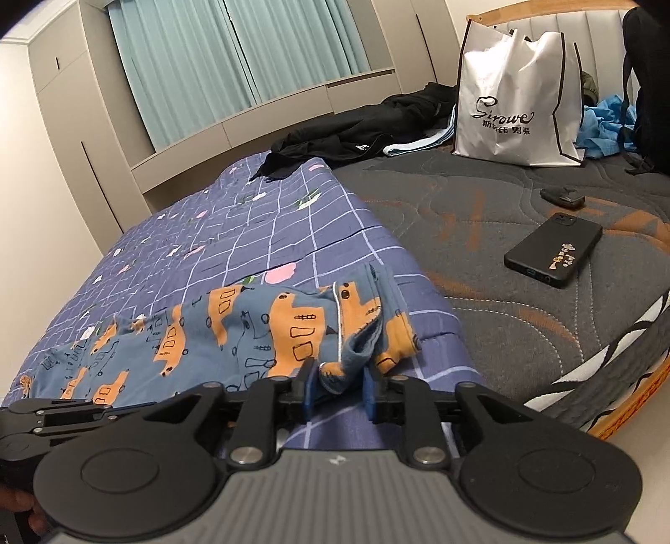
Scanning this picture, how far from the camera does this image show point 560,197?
0.367 m

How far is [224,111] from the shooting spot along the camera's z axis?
1940mm

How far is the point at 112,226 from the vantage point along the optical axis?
1752 millimetres

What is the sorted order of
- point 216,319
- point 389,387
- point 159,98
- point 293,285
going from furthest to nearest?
point 159,98
point 293,285
point 216,319
point 389,387

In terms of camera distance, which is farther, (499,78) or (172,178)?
(172,178)

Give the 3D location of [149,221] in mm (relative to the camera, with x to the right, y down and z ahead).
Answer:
(-873, -324, 1216)

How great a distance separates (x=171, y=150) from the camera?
5.345 feet

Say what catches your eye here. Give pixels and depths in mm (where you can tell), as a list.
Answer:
- pants (356, 347)
- grey mattress (481, 293): 282 mm
- black phone (552, 250): 282 mm

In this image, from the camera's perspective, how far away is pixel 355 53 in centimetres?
187.1

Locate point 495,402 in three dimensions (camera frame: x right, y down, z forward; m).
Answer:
(0.045, 0.032, 0.077)

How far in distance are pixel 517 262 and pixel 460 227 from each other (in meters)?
0.127

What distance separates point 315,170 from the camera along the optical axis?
2.302 feet

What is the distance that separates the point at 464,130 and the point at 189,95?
7.102 ft

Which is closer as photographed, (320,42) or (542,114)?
(542,114)

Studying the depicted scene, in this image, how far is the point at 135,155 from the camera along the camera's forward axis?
168.1 cm

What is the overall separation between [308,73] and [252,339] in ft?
7.732

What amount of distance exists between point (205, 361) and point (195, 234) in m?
0.480

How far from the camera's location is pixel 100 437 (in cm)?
4.9
